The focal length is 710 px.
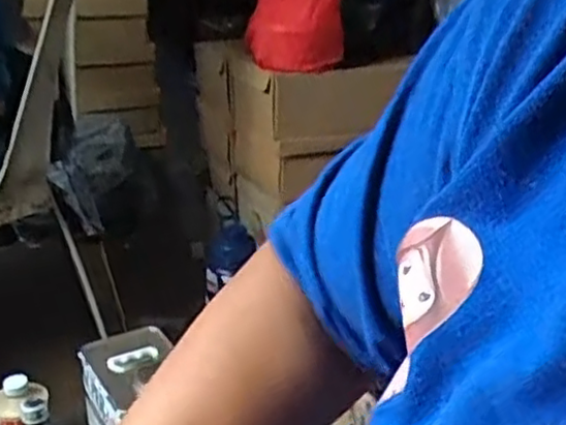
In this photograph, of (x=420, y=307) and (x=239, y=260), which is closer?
(x=420, y=307)

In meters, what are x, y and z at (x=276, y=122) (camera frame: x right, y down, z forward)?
(-0.009, -0.137, 1.105)

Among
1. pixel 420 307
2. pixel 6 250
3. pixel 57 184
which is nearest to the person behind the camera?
pixel 420 307

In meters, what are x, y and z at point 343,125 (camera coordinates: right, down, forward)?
(0.105, -0.149, 1.233)

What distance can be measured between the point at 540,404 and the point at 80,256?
1.050 metres

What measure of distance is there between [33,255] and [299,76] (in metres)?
0.732

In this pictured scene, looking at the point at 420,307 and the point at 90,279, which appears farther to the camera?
the point at 90,279

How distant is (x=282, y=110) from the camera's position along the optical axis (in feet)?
3.606

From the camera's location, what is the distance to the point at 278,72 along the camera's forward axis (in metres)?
1.087

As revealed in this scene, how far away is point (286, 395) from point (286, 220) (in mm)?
87

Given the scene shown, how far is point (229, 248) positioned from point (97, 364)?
0.303 meters

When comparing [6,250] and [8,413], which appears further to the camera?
[6,250]

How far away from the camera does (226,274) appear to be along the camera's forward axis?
3.669 feet

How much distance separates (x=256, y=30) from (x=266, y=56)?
0.225ft

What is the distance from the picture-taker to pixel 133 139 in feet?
6.472

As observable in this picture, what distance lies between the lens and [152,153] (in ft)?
7.149

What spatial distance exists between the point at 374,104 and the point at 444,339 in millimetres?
1097

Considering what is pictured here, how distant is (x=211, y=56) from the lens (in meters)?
1.380

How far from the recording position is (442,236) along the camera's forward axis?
0.219 m

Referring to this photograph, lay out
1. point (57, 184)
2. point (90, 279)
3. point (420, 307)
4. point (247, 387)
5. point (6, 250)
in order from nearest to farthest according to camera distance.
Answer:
1. point (420, 307)
2. point (247, 387)
3. point (57, 184)
4. point (90, 279)
5. point (6, 250)

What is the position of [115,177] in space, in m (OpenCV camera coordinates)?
(-0.378, -0.078, 1.647)

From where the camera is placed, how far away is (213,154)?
1440mm

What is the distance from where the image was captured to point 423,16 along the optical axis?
4.139ft
